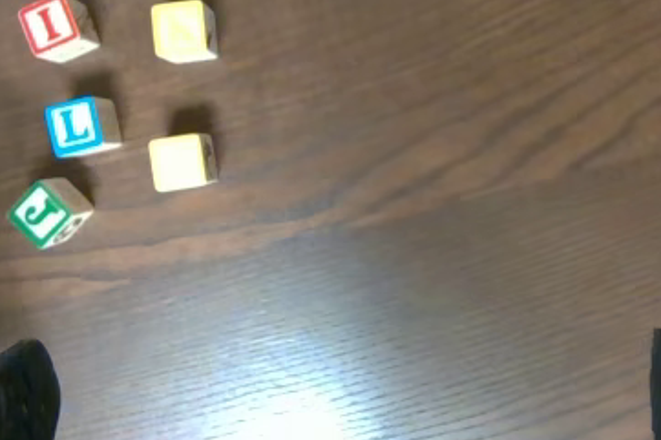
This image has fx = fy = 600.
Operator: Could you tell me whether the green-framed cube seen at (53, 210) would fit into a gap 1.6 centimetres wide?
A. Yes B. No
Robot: B
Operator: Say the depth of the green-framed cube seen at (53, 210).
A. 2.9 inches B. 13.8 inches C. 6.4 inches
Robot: B
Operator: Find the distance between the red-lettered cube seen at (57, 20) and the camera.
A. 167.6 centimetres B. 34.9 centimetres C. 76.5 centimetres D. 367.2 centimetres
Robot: B
